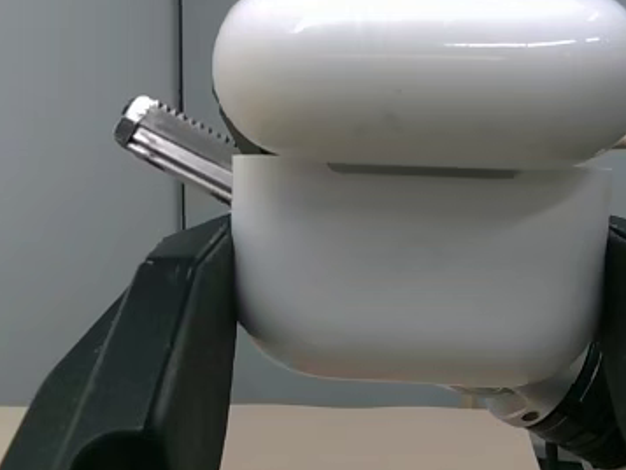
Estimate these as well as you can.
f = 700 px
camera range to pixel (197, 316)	0.07 m
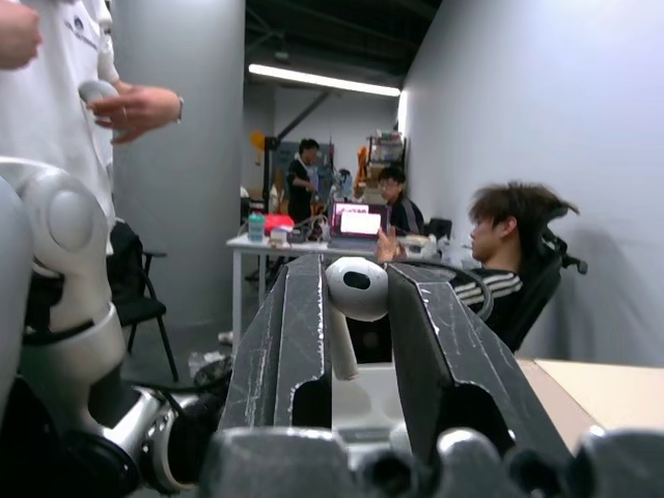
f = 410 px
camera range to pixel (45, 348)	0.26 m
